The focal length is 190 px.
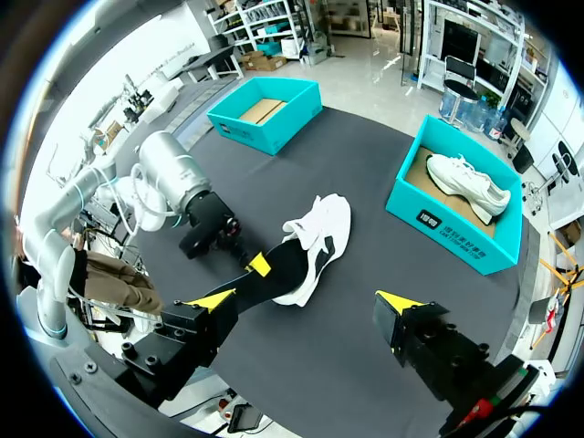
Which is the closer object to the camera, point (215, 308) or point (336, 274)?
point (215, 308)

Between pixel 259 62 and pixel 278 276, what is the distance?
3.84 metres

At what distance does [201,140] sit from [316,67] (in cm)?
277.0

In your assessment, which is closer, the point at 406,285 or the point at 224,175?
the point at 406,285

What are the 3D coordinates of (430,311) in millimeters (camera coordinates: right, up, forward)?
(56, -39, 67)

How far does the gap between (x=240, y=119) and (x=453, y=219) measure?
905mm

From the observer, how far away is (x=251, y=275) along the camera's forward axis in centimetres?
32.5

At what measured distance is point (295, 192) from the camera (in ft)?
1.80

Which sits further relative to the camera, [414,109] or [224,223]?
[414,109]

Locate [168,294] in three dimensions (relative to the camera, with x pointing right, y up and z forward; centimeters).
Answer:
(-47.8, -24.2, 50.7)

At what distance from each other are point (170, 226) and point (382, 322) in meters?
0.43

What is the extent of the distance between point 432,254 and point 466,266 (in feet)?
0.40

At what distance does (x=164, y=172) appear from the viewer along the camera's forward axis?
279 millimetres

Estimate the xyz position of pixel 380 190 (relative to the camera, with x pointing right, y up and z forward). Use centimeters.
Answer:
(20.7, 9.5, 50.0)

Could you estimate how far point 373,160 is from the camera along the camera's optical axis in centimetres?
54.1

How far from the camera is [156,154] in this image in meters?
0.28

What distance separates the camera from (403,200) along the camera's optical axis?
1.291 feet

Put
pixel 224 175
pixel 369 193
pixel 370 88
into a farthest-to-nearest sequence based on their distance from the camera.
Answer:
pixel 370 88 > pixel 224 175 > pixel 369 193

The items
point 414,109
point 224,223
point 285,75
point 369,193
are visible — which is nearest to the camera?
point 224,223

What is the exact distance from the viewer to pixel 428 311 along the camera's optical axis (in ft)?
0.22

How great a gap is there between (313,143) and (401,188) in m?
0.36

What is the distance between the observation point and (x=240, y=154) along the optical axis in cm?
66.3

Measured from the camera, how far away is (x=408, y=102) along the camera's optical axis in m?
1.70
